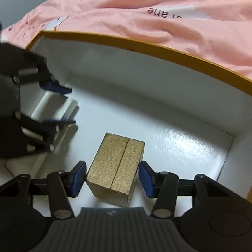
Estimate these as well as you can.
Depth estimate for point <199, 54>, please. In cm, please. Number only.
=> 24.9
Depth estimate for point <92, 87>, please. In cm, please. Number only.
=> 27.6
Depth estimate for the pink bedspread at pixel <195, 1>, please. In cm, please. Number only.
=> 29.9
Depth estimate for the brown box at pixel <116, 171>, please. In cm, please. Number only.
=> 14.0
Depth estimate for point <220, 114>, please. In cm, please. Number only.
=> 17.5
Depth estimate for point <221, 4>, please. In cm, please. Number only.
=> 26.5
